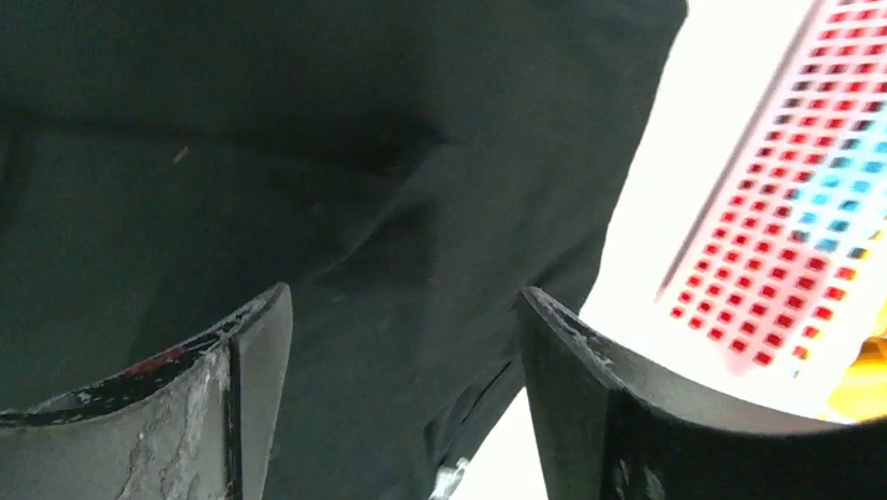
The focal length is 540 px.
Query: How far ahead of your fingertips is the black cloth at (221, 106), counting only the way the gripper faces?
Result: 0.048 m
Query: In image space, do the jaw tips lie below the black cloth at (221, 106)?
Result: Yes
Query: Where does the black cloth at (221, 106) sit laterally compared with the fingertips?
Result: Left by 0.054 m
